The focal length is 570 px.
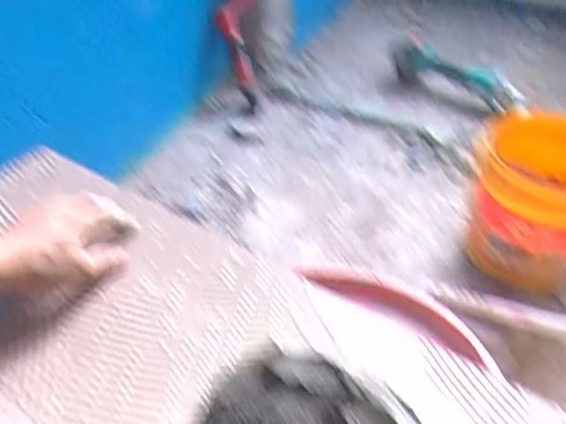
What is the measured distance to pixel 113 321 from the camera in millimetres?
521

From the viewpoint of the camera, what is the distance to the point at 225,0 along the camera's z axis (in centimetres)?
131.5

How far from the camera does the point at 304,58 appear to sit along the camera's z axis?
171.5cm

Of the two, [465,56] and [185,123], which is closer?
[185,123]

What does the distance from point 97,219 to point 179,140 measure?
2.719ft

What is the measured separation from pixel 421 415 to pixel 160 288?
0.856 ft

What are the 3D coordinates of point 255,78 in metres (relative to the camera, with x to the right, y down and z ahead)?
(-0.072, -0.357, 1.531)

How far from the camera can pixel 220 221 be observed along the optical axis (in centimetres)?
117.8

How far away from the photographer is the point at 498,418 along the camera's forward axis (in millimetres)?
470

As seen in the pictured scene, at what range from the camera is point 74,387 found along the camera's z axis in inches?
18.64

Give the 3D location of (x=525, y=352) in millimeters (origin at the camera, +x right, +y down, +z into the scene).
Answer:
(389, 226, 908)

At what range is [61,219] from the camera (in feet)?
1.730

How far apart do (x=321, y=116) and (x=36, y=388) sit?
1.186 meters

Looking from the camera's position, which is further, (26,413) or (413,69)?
(413,69)

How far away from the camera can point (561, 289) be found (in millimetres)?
1025

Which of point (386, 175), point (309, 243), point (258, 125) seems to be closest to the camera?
point (309, 243)

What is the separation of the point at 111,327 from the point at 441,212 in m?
0.883

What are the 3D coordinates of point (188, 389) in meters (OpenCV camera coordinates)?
(-0.078, 0.147, 0.473)

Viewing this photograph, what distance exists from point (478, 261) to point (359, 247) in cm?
23.1

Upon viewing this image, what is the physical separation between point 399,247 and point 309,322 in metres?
0.625

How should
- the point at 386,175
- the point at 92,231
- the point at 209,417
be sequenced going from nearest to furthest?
the point at 209,417 < the point at 92,231 < the point at 386,175

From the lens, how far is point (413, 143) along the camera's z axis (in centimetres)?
139.1

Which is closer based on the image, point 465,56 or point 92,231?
point 92,231
